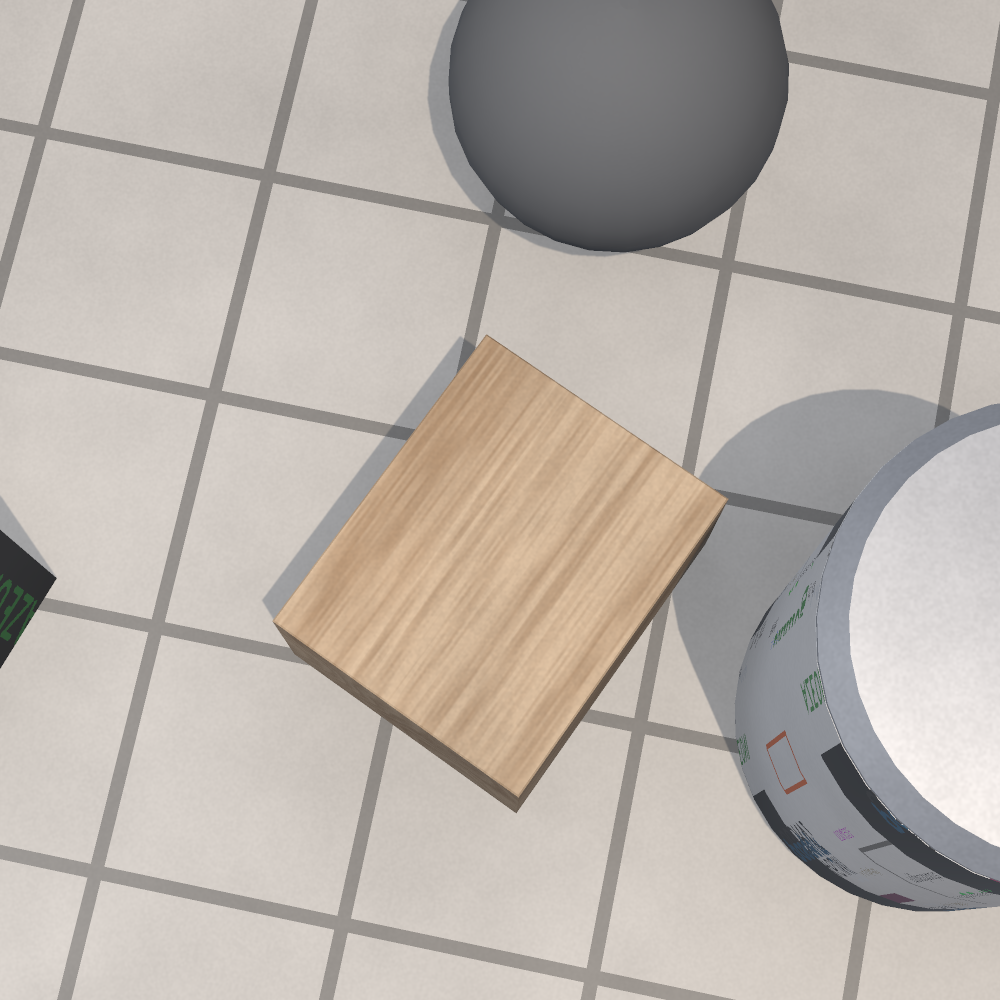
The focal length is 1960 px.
- the block @ (x=500, y=571) range from camera: 356 mm
- distance camera to the ball @ (x=618, y=111): 355 mm
- the surface at (x=269, y=724) z-depth: 391 mm
- the surface at (x=94, y=543) camera range: 399 mm
- the surface at (x=595, y=114) depth estimate: 356 mm
- the surface at (x=802, y=960) camera range: 381 mm
- the surface at (x=936, y=357) z distance from camera: 408 mm
- closer to camera (the surface at (x=952, y=577) vs the surface at (x=858, y=878)): the surface at (x=952, y=577)
